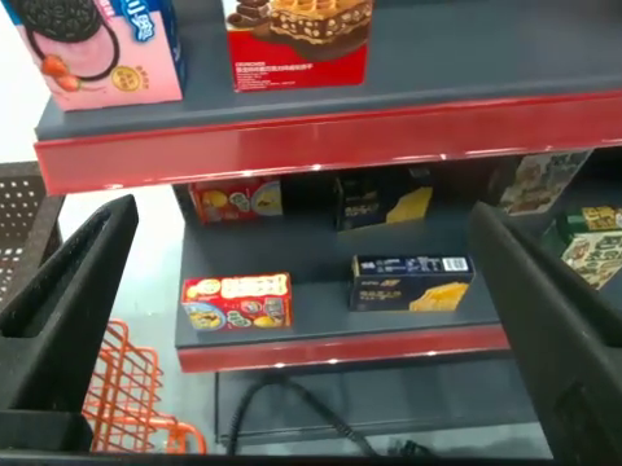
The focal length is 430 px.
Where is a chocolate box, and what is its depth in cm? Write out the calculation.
Position in the image: (416, 284)
Edges: (354, 283), (469, 283)
Apparent size = 469 - 354 = 115 px
Real size ≈ 16.6 cm
Distance from the camera = focal length * real size / apparent size = 430 * 16.6 / 115 = 62.1 cm
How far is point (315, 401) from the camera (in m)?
1.039
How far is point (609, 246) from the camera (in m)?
0.569
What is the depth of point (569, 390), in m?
0.082
